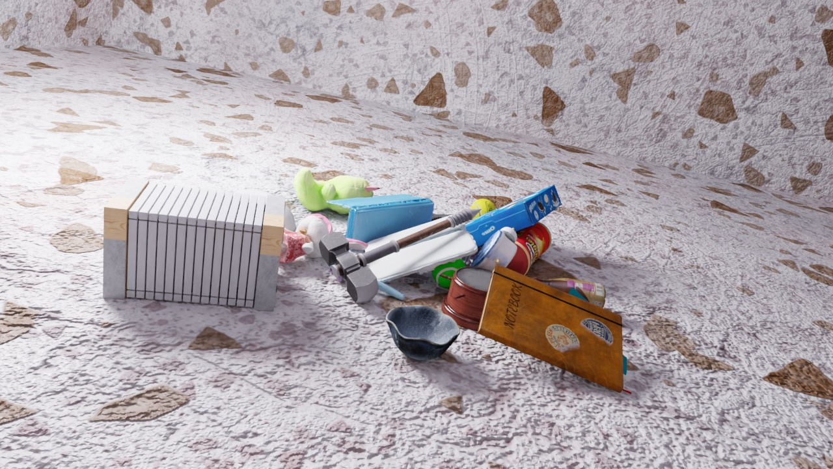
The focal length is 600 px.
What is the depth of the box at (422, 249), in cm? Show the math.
Endpoints: (367, 266), (474, 238)
Physical size ≈ 21.3 cm
Size in the image = √((474 − 367)² + (266 − 238)²) = 111 px
Depth = focal length × physical size ÷ size in the image = 600 × 21.3 ÷ 111 = 115.1 cm
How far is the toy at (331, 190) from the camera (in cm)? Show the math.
Endpoints: (294, 175), (378, 189)
Physical size ≈ 19.9 cm
Size in the image = √((378 − 294)² + (189 − 175)²) = 85 px
Depth = focal length × physical size ÷ size in the image = 600 × 19.9 ÷ 85 = 140.5 cm
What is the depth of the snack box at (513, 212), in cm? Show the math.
Endpoints: (471, 234), (559, 197)
Physical size ≈ 21.8 cm
Size in the image = √((559 − 471)² + (234 − 197)²) = 95 px
Depth = focal length × physical size ÷ size in the image = 600 × 21.8 ÷ 95 = 137.7 cm
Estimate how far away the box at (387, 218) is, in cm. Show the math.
Endpoints: (328, 201), (433, 207)
Physical size ≈ 23.0 cm
Size in the image = √((433 − 328)² + (207 − 201)²) = 105 px
Depth = focal length × physical size ÷ size in the image = 600 × 23.0 ÷ 105 = 131.4 cm
